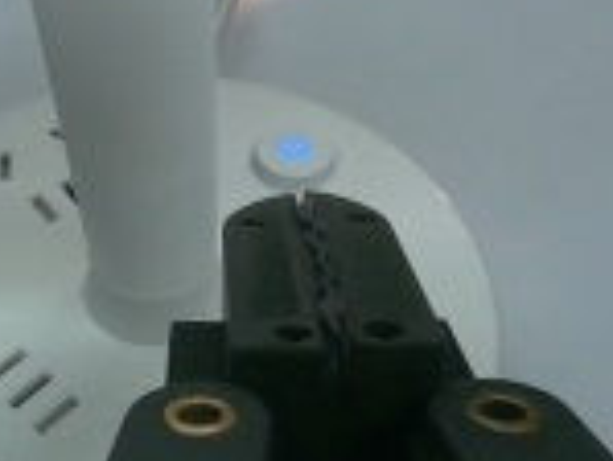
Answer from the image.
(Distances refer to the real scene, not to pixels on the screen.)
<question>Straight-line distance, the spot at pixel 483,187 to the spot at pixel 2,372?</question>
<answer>12.3 cm</answer>
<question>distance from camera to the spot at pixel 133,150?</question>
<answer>11.6 cm</answer>
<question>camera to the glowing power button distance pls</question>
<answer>17.3 cm</answer>
